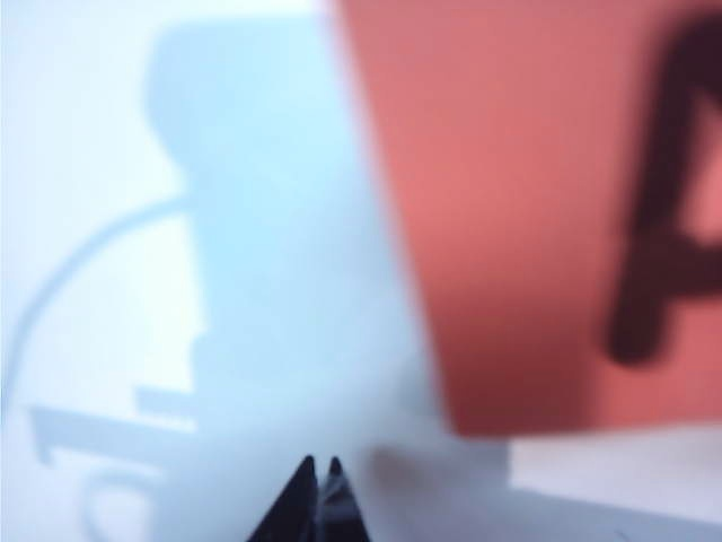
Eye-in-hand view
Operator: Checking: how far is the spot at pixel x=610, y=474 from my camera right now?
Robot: 4.2 in
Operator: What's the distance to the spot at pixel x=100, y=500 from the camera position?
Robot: 6.1 in
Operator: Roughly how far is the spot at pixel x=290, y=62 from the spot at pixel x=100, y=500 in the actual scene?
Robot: 5.4 in
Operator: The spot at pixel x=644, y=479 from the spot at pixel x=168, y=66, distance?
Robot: 5.3 in
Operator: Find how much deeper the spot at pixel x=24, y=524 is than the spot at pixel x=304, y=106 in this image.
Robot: 2.4 in
